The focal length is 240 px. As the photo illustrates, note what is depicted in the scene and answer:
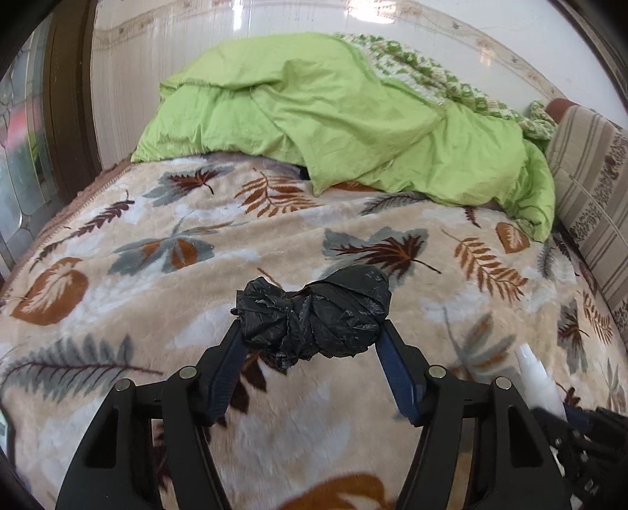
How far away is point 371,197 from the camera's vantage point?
0.390 metres

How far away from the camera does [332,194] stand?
386mm

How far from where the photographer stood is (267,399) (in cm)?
14.5

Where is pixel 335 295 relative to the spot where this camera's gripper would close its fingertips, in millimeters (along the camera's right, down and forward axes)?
(11, -18, -15)

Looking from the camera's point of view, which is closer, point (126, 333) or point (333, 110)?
point (126, 333)

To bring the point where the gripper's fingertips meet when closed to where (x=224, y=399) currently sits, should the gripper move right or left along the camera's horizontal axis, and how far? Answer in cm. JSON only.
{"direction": "left", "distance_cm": 3.1}

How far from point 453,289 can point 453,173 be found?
308 mm

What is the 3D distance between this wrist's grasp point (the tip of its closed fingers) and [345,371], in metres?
0.067

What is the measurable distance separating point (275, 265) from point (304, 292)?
0.412 feet

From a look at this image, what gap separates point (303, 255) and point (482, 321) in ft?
0.710

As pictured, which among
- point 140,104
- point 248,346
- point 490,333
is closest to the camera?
point 248,346

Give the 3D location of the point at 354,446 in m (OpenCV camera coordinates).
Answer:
(0.028, 0.124, 0.125)

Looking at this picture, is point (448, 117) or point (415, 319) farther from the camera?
point (448, 117)

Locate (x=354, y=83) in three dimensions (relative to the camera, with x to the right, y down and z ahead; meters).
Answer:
(0.075, -0.322, 0.347)

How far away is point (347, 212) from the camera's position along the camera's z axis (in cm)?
34.4

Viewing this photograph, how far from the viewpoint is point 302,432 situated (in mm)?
130

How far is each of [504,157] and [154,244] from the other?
0.680m

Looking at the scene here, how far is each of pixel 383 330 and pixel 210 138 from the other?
43.6 cm

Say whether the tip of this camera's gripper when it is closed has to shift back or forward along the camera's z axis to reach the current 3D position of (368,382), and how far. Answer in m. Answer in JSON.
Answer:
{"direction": "forward", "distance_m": 0.033}

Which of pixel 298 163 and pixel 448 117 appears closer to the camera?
pixel 298 163

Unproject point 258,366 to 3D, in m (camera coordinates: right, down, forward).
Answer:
(-0.040, 0.077, 0.162)

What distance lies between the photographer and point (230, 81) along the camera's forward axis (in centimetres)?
33.0

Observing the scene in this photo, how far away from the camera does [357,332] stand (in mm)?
105

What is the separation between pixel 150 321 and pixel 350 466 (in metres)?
0.191

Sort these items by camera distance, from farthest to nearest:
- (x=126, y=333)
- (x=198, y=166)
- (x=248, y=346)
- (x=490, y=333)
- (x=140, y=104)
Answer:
(x=140, y=104) → (x=198, y=166) → (x=490, y=333) → (x=126, y=333) → (x=248, y=346)

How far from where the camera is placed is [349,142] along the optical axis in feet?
1.209

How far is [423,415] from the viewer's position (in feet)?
0.186
